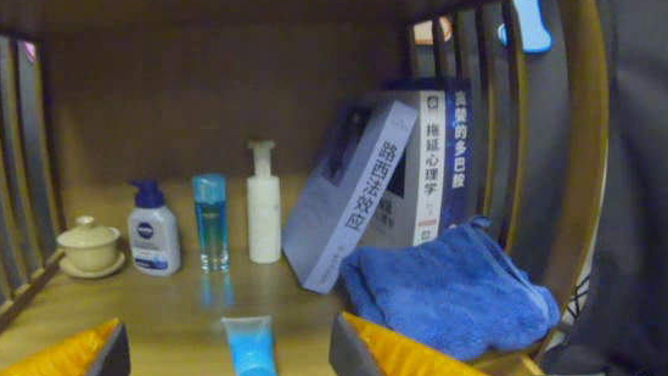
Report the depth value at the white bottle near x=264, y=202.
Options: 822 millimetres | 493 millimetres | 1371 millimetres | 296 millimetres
493 millimetres
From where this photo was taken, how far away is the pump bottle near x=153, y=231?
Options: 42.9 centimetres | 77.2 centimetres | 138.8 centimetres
42.9 centimetres
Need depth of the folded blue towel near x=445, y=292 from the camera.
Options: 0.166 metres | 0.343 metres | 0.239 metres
0.343 metres
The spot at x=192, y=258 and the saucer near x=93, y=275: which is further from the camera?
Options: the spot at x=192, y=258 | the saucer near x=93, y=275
the spot at x=192, y=258
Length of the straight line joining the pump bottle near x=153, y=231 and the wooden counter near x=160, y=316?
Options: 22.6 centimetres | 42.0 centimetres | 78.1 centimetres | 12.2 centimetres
12.2 centimetres
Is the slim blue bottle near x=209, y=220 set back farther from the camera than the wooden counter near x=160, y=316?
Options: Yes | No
Yes
